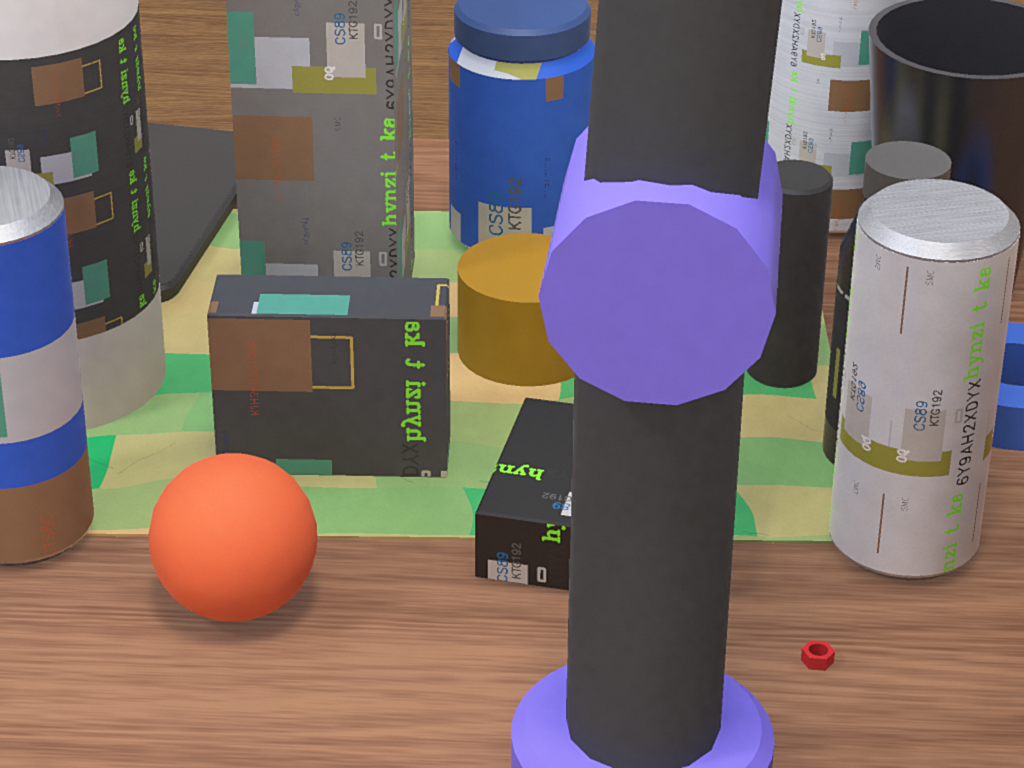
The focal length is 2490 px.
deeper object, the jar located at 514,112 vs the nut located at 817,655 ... the jar
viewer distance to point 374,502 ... 90.9 centimeters
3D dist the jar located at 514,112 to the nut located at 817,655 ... 29.0 centimeters
